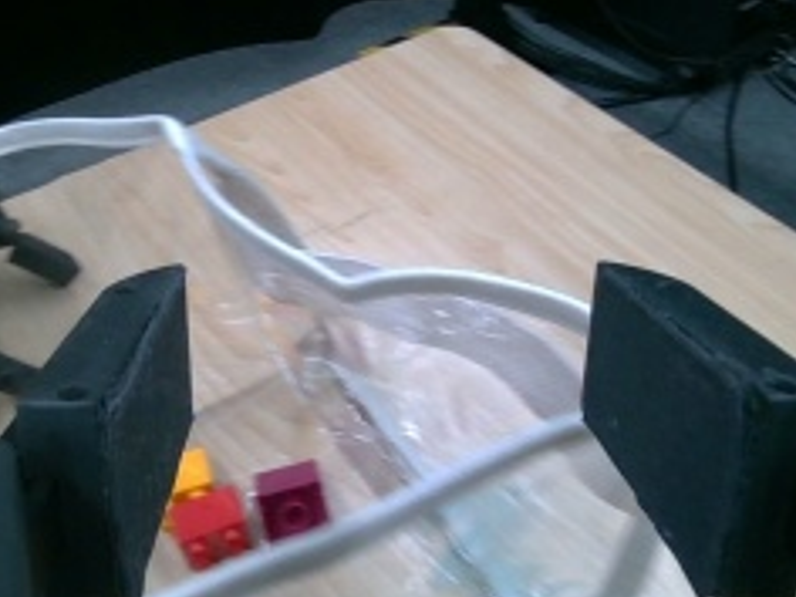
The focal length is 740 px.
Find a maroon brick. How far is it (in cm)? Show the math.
Pixel: (298, 504)
Edge pixels: (257, 510), (322, 492)
Apparent size = √((322 - 257)² + (510 - 492)²) = 67 px
Real size ≈ 3.1 cm
Distance from the camera = focal length × real size / apparent size = 740 × 3.1 / 67 = 34.2 cm
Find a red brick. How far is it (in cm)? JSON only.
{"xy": [210, 521], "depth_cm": 32.4}
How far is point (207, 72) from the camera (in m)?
1.599
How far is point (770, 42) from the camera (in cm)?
165.4
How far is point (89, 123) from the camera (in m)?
0.262
